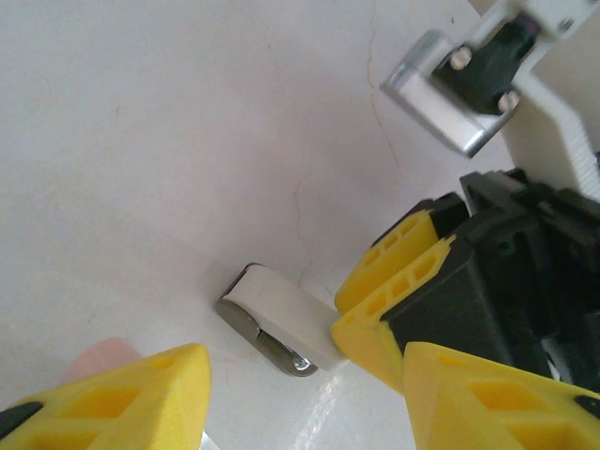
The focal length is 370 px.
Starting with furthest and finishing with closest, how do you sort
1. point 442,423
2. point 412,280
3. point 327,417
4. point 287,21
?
1. point 287,21
2. point 327,417
3. point 412,280
4. point 442,423

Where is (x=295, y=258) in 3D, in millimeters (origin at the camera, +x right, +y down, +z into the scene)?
(-3, 20, 219)

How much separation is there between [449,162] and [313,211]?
0.526ft

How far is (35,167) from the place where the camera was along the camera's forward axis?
169mm

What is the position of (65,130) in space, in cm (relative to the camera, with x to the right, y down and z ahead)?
(-11.6, -4.6, 18.0)

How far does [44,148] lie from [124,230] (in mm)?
53

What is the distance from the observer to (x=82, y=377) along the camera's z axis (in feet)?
0.32

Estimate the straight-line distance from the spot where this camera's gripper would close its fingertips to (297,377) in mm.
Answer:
113

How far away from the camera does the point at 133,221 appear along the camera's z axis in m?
0.18

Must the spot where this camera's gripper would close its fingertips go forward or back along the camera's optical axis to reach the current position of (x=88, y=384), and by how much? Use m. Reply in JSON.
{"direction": "back", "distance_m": 0.023}

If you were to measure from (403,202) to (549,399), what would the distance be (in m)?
0.23

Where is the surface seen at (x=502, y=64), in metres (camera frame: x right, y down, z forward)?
(0.062, -0.049, 0.112)

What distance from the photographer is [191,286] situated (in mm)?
185

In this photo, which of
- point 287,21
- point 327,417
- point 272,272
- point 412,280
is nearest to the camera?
point 412,280

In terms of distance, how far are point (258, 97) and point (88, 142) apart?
4.29 inches

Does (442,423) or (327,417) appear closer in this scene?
(442,423)

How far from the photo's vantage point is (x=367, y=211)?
0.26 m

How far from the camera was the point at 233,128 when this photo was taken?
22.9cm

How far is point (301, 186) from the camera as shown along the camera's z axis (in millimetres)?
239

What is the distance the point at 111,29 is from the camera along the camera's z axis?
0.690 feet

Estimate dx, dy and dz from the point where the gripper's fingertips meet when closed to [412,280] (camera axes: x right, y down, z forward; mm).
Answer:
(38, -15, 37)

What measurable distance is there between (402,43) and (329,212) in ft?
0.71

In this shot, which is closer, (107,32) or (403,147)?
(107,32)

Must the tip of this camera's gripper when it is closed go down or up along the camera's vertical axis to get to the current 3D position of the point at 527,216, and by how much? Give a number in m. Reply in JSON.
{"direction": "up", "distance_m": 0.038}

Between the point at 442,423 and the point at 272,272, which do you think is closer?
the point at 442,423

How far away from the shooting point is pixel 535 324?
12.1 centimetres
